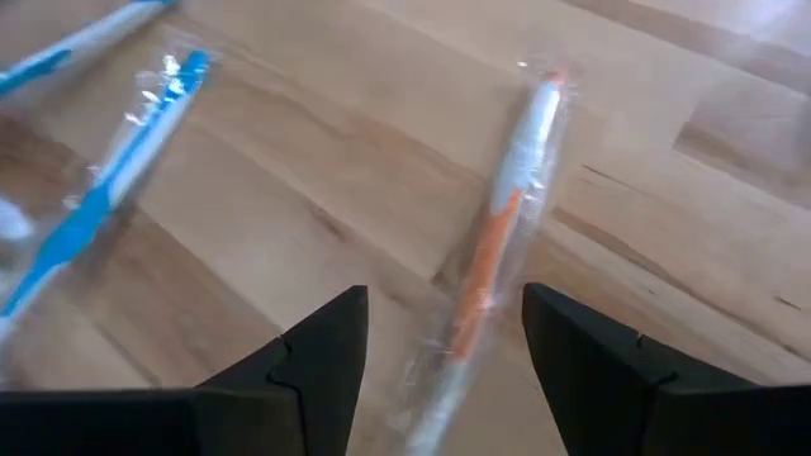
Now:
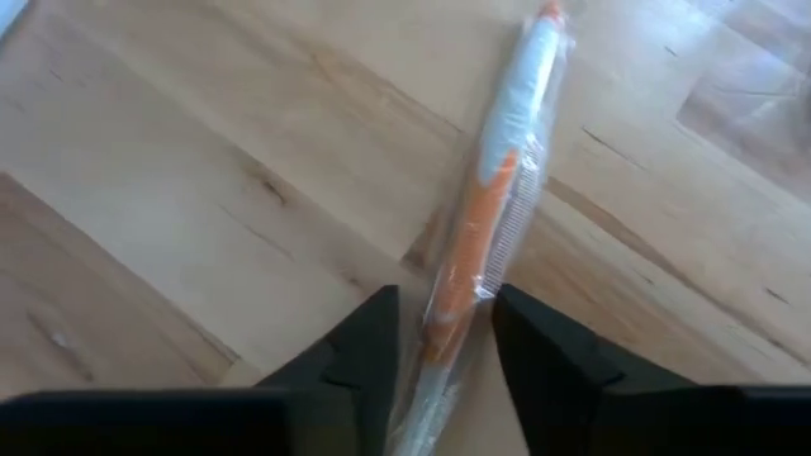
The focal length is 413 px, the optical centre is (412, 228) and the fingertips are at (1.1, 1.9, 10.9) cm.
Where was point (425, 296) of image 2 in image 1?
[449, 307]
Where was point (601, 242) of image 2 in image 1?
[605, 260]
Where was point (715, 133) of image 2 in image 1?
[715, 158]
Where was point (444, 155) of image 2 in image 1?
[464, 195]
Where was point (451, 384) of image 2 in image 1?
[467, 377]
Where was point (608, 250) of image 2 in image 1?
[612, 266]
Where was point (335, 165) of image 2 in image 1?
[380, 209]
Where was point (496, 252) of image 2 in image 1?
[504, 269]
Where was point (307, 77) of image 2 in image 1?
[360, 146]
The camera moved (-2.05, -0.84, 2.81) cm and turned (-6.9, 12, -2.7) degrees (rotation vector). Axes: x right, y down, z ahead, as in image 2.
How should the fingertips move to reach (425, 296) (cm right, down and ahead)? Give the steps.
Same point in image 1: (449, 307)
Lens distortion: small
Corrected for the turn = (449, 307) rotated by (6.9, -12, 2.7) degrees = (360, 256)
Shift in x = 360 − 425 = -65 px
Pixels from centre = 360 − 412 = -52 px
Depth = (focal length × move right − pixels from centre × move ahead) / shift = (413 × (-2.05) − (-52) × 2.81) / (-65) = (-846.65 − (-146.12)) / (-65) = -700.53 / (-65) = 10.8 cm
Right of the camera = (x − centre x) × depth / focal length = (425 − 412) × 10.8 / 413 = 0.3 cm
Down from the camera = (y − centre y) × depth / focal length = (296 − 228) × 10.8 / 413 = 1.8 cm
Offset = (right, down, depth) − fingertips = (0.3, 1.8, 10.8) − (1.1, 1.9, 10.9) = (-0.8, -0.1, -0.1) cm
Between the fingers? yes
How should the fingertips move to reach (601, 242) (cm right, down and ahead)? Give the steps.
Same point in image 1: (605, 260)
Lens distortion: small
Corrected for the turn = (605, 260) rotated by (6.9, -12, 2.7) degrees = (507, 216)
Shift in x = 507 − 601 = -94 px
Pixels from centre = 507 − 412 = 95 px
Depth = (focal length × move right − pixels from centre × move ahead) / shift = (413 × (-2.05) − 95 × 2.81) / (-94) = (-846.65 − 266.95) / (-94) = -1113.6 / (-94) = 11.8 cm
Right of the camera = (x − centre x) × depth / focal length = (601 − 412) × 11.8 / 413 = 5.4 cm
Down from the camera = (y − centre y) × depth / focal length = (242 − 228) × 11.8 / 413 = 0.4 cm
Offset = (right, down, depth) − fingertips = (5.4, 0.4, 11.8) − (1.1, 1.9, 10.9) = (4.3, -1.5, 0.9) cm
Between the fingers? maybe
